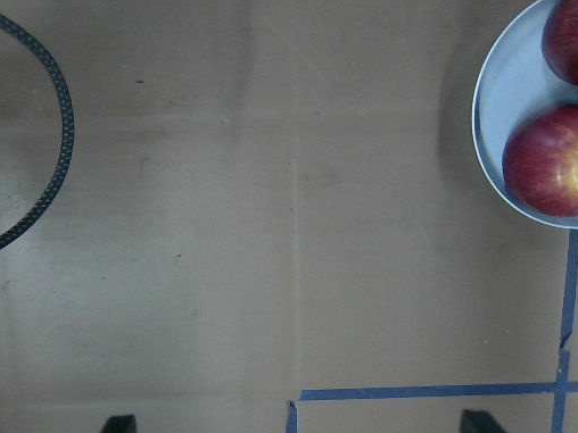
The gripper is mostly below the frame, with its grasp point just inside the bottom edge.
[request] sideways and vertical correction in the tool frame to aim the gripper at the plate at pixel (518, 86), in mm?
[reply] right 189mm and up 150mm
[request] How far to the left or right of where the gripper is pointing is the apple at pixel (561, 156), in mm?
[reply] right 194mm
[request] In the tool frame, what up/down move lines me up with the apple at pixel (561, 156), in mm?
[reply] up 94mm
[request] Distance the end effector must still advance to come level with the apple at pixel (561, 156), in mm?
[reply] 204mm
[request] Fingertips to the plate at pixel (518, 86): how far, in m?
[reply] 0.353m
